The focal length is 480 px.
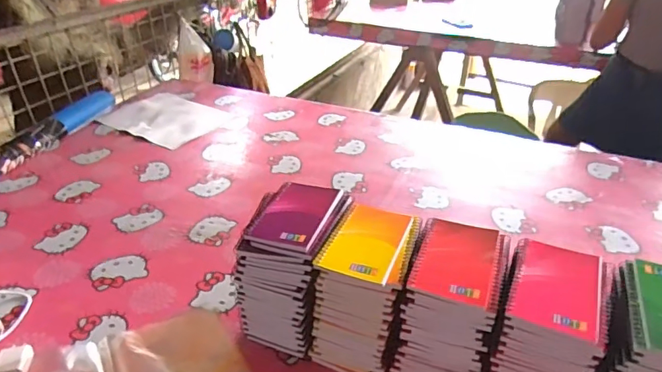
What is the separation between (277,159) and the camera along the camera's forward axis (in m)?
1.045

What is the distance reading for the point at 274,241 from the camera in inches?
21.71

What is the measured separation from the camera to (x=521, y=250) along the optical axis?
0.550 meters

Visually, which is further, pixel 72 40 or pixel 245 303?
pixel 72 40

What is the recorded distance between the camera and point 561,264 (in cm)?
52.4

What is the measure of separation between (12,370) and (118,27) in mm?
1014

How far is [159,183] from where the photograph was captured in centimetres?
97.5

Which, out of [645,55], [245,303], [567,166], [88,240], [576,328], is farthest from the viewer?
[645,55]

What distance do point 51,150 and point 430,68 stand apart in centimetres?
163.8

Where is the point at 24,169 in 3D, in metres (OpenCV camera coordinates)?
(-0.641, -0.034, 1.000)

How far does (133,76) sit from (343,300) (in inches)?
45.46

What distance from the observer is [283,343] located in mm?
600

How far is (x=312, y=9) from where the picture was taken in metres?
1.783

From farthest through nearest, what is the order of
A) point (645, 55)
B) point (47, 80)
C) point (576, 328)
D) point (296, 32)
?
1. point (296, 32)
2. point (645, 55)
3. point (47, 80)
4. point (576, 328)

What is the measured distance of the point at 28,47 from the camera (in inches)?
42.81

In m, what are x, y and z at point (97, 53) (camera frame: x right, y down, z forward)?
(-0.621, -0.352, 1.270)

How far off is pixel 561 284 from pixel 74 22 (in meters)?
1.221

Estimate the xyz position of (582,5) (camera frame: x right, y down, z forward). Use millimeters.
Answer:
(938, -674, 1781)

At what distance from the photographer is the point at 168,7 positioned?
4.810ft

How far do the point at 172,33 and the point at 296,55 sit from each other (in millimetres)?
750

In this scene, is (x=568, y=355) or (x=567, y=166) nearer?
(x=568, y=355)

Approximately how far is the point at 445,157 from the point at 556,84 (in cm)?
158.0

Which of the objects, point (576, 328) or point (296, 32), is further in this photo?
point (296, 32)
